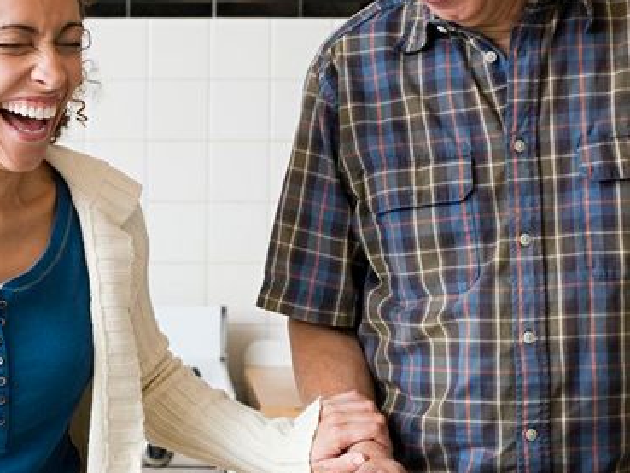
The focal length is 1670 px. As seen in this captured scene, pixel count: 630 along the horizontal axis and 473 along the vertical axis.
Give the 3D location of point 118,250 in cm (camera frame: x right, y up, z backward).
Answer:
(-20, -1, -168)

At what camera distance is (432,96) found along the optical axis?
70.3 inches

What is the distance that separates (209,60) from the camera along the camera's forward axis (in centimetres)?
344

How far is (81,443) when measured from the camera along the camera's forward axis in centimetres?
170

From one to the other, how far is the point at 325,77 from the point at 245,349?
1.70 meters

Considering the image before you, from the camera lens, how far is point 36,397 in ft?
5.26

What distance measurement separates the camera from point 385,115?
1803 mm

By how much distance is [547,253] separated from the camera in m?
1.72

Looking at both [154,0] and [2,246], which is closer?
[2,246]

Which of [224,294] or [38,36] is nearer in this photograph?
[38,36]

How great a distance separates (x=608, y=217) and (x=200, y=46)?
6.02 ft

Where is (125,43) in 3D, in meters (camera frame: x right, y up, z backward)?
(-0.39, 0.40, -3.42)

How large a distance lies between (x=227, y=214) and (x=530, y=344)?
5.94 ft

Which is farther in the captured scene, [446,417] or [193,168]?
[193,168]

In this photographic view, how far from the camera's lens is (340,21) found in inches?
136

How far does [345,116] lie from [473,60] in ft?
0.49

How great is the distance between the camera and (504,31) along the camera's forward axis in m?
1.78

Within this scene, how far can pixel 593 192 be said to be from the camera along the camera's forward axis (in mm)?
1725

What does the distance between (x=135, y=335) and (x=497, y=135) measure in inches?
16.9

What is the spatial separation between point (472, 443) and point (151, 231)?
70.9 inches

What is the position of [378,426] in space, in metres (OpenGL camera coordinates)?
(0.06, -0.19, -1.70)
